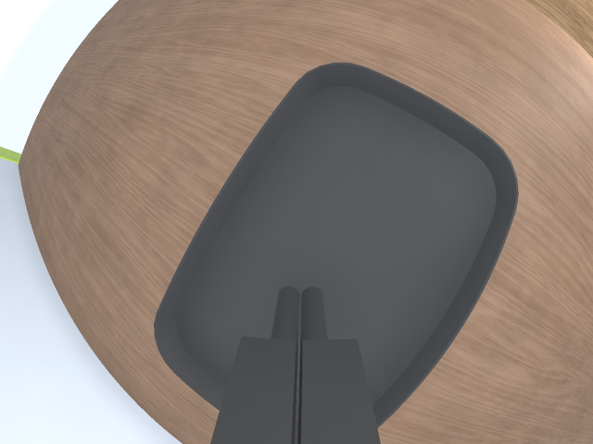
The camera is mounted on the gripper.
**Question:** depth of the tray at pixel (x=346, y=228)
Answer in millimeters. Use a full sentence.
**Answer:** The tray at pixel (x=346, y=228) lies at roughly 154 mm from the camera.

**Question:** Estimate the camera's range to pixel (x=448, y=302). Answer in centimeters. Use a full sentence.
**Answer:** Pixel (x=448, y=302) is at a depth of 13 cm.

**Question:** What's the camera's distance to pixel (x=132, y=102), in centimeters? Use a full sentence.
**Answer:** Pixel (x=132, y=102) sits 22 cm from the camera.

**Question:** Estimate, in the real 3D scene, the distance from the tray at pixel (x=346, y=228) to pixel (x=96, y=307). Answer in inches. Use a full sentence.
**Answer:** Measured point to point, the tray at pixel (x=346, y=228) and pixel (x=96, y=307) are 11 in apart.

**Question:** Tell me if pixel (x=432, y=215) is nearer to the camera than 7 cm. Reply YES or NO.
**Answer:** NO.

